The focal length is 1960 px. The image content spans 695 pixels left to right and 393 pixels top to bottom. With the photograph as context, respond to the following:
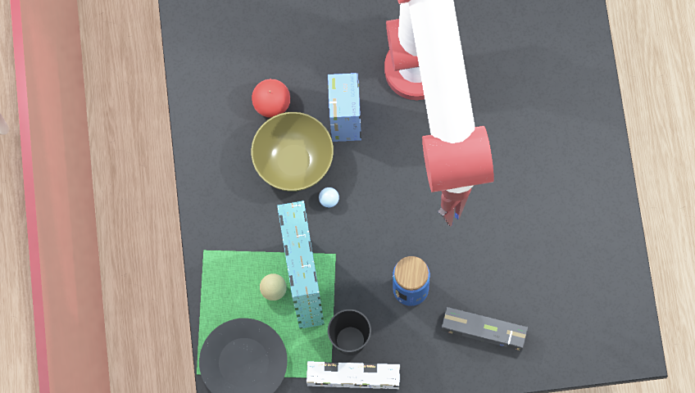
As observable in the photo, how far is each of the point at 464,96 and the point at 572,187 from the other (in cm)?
68.7

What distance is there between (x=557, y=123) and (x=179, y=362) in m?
1.194

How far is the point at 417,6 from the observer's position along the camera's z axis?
3583mm

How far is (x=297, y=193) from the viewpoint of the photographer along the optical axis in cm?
422.1

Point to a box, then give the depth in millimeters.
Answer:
[353, 375], 4065 millimeters

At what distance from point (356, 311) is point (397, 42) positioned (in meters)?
0.563

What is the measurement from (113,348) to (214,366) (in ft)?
2.625

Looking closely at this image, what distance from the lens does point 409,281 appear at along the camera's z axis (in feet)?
13.156

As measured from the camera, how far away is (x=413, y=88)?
4.244 m

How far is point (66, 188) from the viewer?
14.645ft

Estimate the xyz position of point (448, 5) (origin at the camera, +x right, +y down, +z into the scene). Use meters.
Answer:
(0.185, -0.350, 3.586)

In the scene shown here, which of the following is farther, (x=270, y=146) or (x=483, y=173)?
(x=270, y=146)

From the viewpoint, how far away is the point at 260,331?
13.528 ft

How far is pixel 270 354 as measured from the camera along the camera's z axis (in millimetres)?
4116

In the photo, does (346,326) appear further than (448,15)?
Yes

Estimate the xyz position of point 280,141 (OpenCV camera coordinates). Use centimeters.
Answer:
(-14.5, -12.0, 424.5)

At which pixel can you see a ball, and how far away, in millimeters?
(273,286), 4104 millimeters

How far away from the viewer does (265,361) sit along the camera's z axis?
13.497ft
